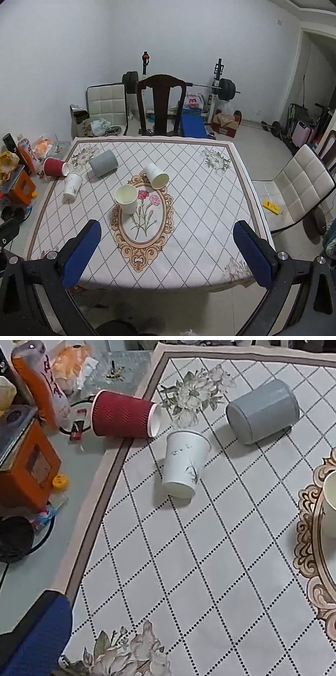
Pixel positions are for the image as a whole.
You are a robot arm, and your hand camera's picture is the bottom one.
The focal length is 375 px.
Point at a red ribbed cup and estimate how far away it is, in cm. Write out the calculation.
Location: (123, 422)
Opposite edges: (122, 438), (130, 395)
Apparent span = √((130 − 122)² + (438 − 395)²) = 44 px
True span ≈ 7.6 cm
Distance from the camera = focal length × true span / apparent span = 375 × 7.6 / 44 = 64.8 cm
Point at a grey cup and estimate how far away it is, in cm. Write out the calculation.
Location: (261, 419)
Opposite edges: (251, 391), (275, 435)
Apparent span = √((275 − 251)² + (435 − 391)²) = 50 px
True span ≈ 8.4 cm
Distance from the camera = focal length × true span / apparent span = 375 × 8.4 / 50 = 63.0 cm
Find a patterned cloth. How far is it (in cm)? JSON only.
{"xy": [221, 588], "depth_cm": 49.8}
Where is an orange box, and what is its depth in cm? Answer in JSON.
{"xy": [20, 471], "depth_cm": 52.3}
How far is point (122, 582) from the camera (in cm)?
51.1
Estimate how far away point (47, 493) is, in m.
0.605
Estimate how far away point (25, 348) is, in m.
0.562
